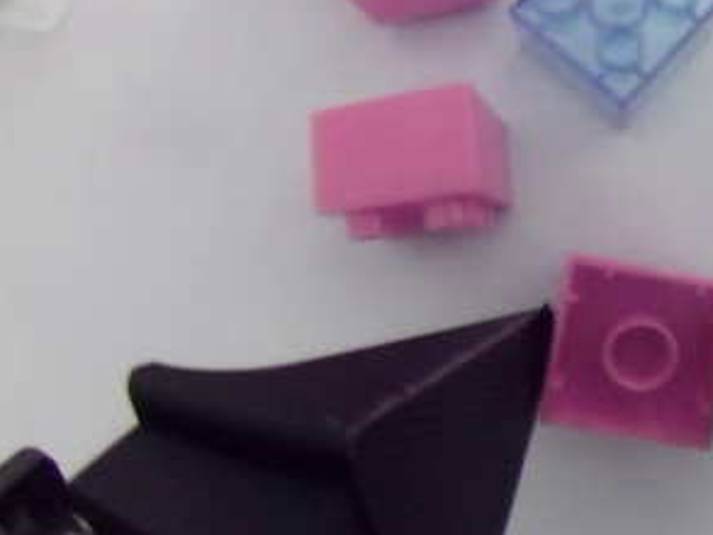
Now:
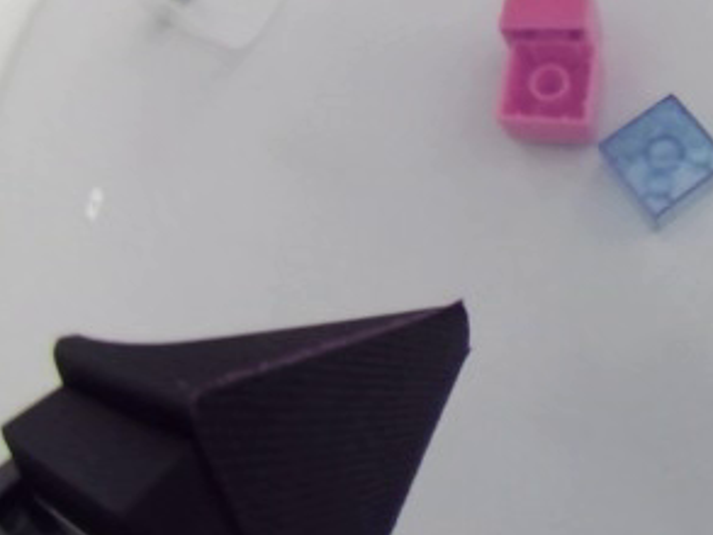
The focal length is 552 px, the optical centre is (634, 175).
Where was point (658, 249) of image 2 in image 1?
[629, 155]
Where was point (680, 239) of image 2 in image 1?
[661, 130]
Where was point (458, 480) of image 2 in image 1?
out of view
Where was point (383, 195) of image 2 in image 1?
[224, 161]
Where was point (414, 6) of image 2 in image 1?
out of view
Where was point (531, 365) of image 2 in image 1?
hidden
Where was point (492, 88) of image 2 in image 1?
out of view
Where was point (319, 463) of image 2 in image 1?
on the gripper
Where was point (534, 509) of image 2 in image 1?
out of view
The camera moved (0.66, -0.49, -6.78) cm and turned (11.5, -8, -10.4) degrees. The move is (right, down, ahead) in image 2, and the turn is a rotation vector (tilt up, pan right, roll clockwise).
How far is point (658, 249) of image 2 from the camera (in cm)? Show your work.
Match in image 1: (629, 155)
Lens distortion: small
Without the rotation = (629, 155) rotated by (-11.5, 8, 10.4) degrees = (700, 273)
Shift in x = 700 − 658 = 42 px
Pixels from centre = 700 − 634 = 66 px
Depth = (focal length × move right − pixels from centre × move ahead) ÷ shift = (552 × 0.66 − 66 × (-6.78)) ÷ 42 = (364.32 − (-447.48)) ÷ 42 = 811.8 ÷ 42 = 19.3 cm
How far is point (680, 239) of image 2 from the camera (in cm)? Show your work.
Match in image 1: (661, 130)
Lens distortion: small
Without the rotation = (661, 130) rotated by (-11.5, 8, 10.4) degrees = (737, 254)
Shift in x = 737 − 680 = 57 px
Pixels from centre = 737 − 634 = 103 px
Depth = (focal length × move right − pixels from centre × move ahead) ÷ shift = (552 × 0.66 − 103 × (-6.78)) ÷ 57 = (364.32 − (-698.34)) ÷ 57 = 1062.66 ÷ 57 = 18.6 cm
